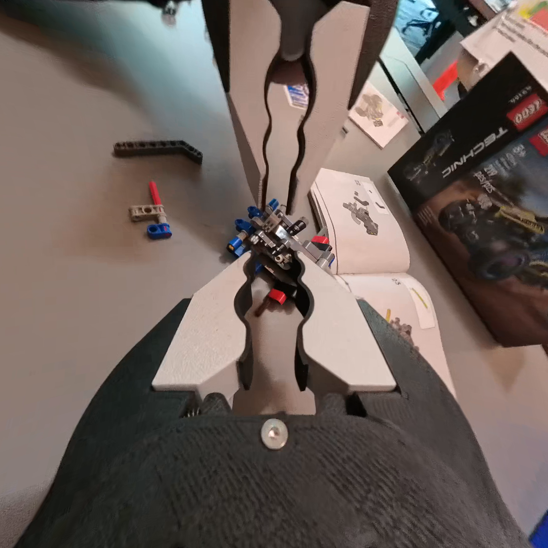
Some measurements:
Question: Depth estimate for the point at column 57, row 305, please.
(1) 13.2 centimetres
(2) 6.1 centimetres
Answer: 1

Question: What is the distance between the camera and the point at column 54, row 532?
(1) 11.5 centimetres
(2) 4.0 centimetres
(3) 6.8 centimetres
Answer: 2

Question: camera to the point at column 488, row 15 distance pls
(1) 124.8 centimetres
(2) 219.6 centimetres
Answer: 1

Question: From this vantage point, how far off is the point at column 188, row 306?
(1) 8.9 centimetres
(2) 6.1 centimetres
(3) 13.0 centimetres
Answer: 1

Question: The point at column 401, row 397 is how far from the camera?
(1) 8.8 centimetres
(2) 4.2 centimetres
(3) 12.8 centimetres
(4) 6.0 centimetres
Answer: 4

Question: Distance of the point at column 239, row 316 from the lens?
(1) 4.5 centimetres
(2) 8.5 centimetres
(3) 2.4 centimetres
Answer: 2

Question: Estimate how far from the lens the point at column 207, row 15 is.
(1) 17.0 centimetres
(2) 10.8 centimetres
Answer: 2

